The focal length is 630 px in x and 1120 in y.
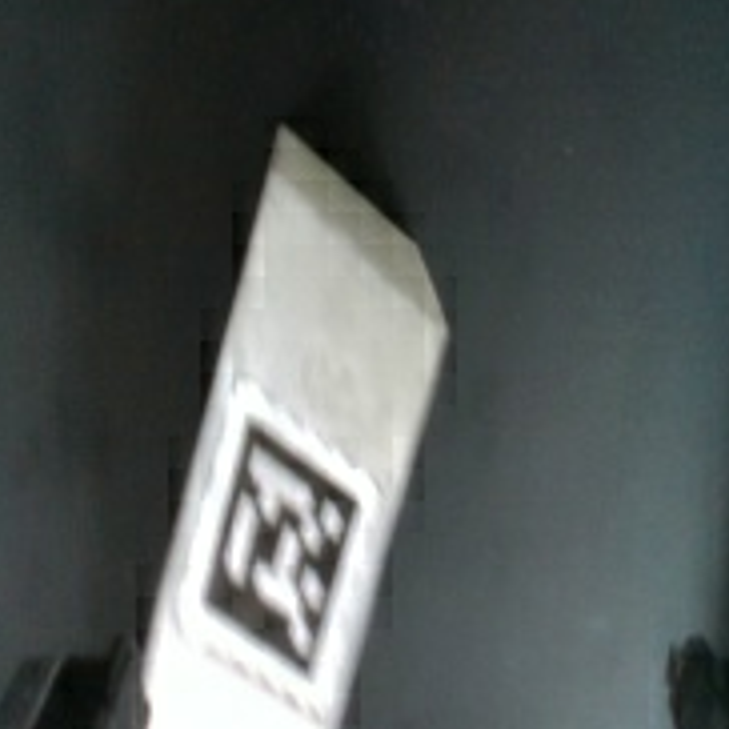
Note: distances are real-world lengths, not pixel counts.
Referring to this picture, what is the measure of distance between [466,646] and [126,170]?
0.09 meters

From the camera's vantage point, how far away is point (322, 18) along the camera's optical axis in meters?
0.11

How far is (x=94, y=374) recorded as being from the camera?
11.8 centimetres

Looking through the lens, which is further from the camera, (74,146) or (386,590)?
(386,590)

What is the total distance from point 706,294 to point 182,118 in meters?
0.10

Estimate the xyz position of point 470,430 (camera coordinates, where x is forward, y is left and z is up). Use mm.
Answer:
(129, -22, -8)

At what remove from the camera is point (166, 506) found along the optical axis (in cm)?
12.4

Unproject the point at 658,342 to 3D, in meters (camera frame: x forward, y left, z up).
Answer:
(0.131, -0.061, 0.003)

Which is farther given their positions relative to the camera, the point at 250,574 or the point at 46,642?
the point at 46,642

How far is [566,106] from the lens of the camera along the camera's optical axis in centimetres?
12.0

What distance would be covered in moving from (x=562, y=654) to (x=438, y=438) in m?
0.04

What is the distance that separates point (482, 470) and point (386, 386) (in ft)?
0.13

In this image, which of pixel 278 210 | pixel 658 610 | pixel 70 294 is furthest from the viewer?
pixel 658 610

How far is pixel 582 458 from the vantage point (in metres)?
0.13

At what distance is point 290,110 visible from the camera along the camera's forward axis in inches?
4.51

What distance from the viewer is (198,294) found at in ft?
0.39

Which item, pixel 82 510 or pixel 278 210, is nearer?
pixel 278 210

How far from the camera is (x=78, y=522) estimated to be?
0.12m

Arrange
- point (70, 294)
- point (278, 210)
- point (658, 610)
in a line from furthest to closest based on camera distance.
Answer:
point (658, 610), point (70, 294), point (278, 210)

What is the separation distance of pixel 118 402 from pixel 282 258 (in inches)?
1.73

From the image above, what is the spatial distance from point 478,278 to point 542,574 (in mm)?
41

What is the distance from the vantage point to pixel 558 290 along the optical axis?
12.6 cm

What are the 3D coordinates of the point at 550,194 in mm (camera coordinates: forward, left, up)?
(123, -36, 19)
